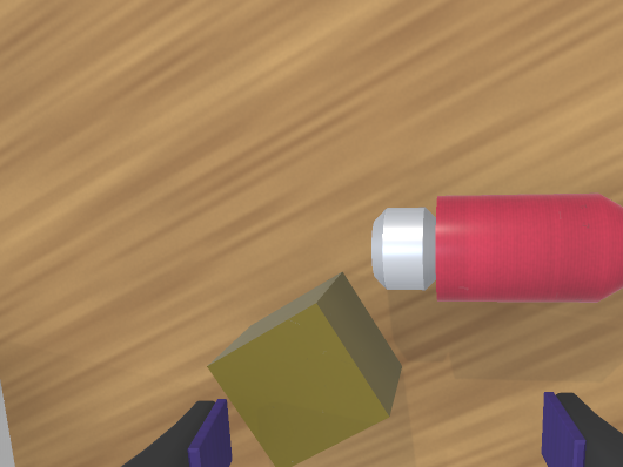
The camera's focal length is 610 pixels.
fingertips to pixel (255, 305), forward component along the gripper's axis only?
~3.3cm

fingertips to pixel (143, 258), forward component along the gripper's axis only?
~3.7cm

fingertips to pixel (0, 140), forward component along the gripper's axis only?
~4.1cm

